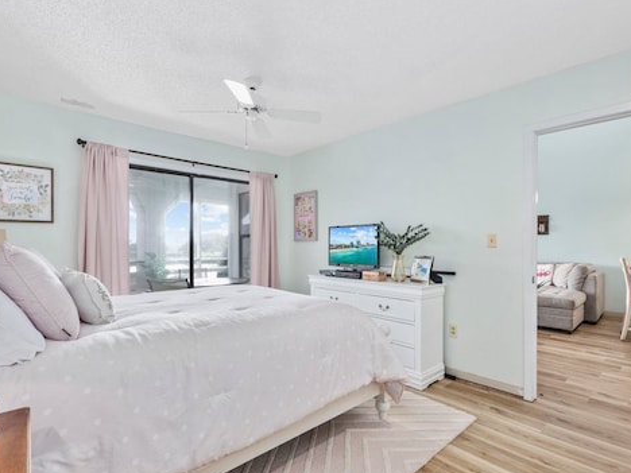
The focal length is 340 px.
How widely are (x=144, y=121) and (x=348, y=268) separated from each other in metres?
2.69

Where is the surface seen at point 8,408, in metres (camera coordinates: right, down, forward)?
(-0.95, 0.54, 1.05)

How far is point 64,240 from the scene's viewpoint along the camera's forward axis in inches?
129

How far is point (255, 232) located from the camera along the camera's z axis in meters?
4.62

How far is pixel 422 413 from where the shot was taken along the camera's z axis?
241cm

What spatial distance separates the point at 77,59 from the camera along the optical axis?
2.38 m

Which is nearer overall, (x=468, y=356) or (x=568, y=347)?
(x=468, y=356)

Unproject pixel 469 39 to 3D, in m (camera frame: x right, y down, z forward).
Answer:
(0.95, -1.20, 2.16)

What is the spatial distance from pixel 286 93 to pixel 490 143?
1760 millimetres

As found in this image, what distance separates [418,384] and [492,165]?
1940 mm

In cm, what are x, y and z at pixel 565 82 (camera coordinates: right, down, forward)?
(184, -112, 257)

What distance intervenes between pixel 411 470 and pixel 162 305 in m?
1.69

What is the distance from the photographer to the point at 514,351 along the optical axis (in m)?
2.71

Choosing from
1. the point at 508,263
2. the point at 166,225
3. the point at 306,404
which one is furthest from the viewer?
the point at 166,225

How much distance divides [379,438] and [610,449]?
4.37 ft

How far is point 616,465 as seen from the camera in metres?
1.81

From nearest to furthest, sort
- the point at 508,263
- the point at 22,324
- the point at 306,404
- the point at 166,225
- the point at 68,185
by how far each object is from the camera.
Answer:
the point at 22,324, the point at 306,404, the point at 508,263, the point at 68,185, the point at 166,225

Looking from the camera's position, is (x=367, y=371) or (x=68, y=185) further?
(x=68, y=185)

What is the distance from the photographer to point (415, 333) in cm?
287

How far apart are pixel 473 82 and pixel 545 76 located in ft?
1.67

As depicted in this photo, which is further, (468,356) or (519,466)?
(468,356)

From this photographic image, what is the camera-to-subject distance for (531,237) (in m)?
2.67

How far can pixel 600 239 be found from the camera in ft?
17.9
